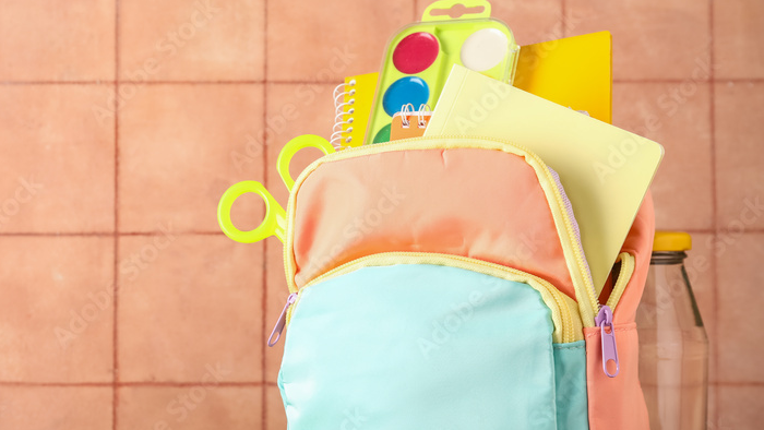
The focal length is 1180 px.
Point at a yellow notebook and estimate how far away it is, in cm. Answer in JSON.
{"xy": [565, 150], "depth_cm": 67.0}
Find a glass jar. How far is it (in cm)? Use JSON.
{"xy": [675, 373], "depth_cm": 77.2}
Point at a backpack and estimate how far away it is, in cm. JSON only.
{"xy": [457, 350], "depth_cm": 64.3}
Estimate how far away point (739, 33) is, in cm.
101.7
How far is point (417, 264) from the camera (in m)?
0.666
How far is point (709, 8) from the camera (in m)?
1.018
